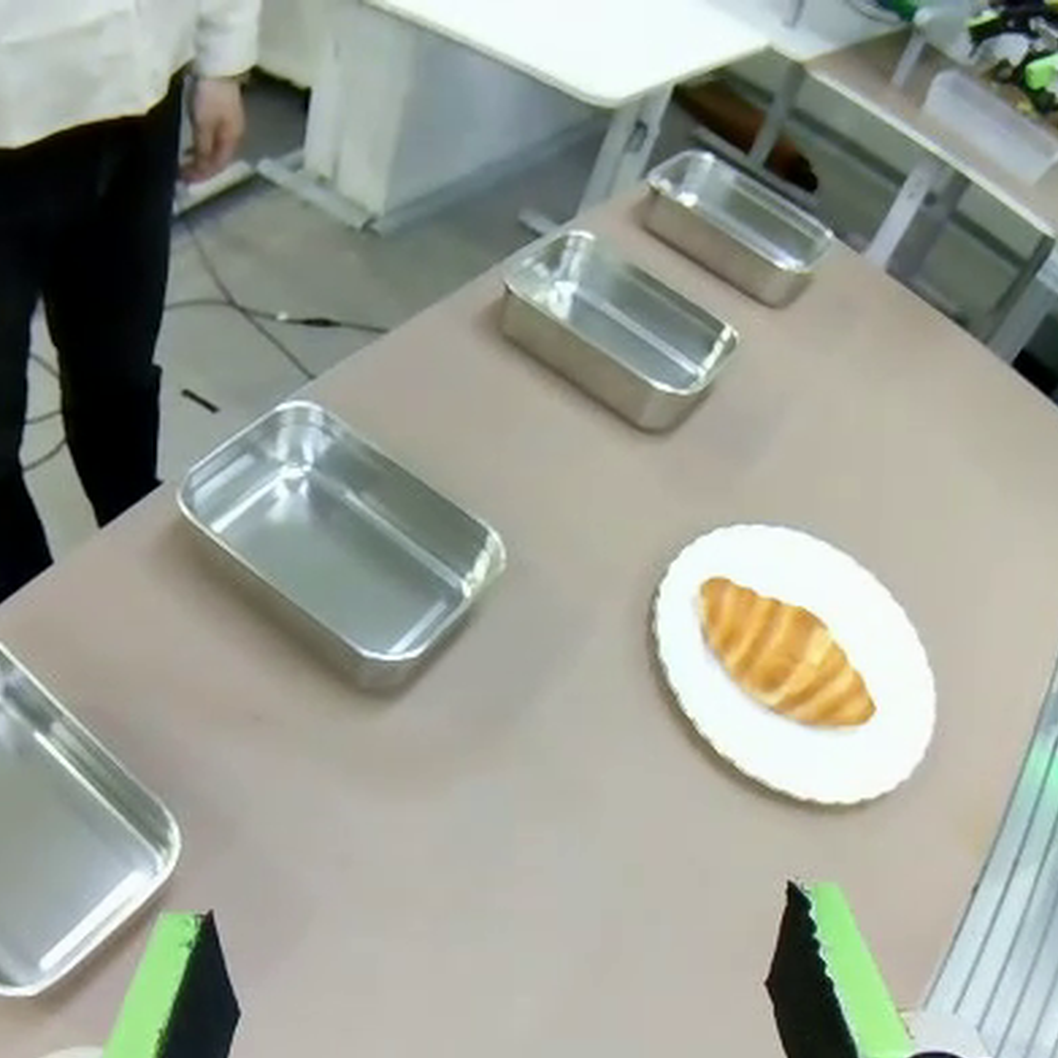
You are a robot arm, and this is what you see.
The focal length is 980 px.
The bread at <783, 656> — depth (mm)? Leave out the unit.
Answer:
621
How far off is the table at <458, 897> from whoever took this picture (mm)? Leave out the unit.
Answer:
536
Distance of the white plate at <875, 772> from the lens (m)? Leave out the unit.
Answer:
0.613
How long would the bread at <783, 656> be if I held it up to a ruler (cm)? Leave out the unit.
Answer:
14.1
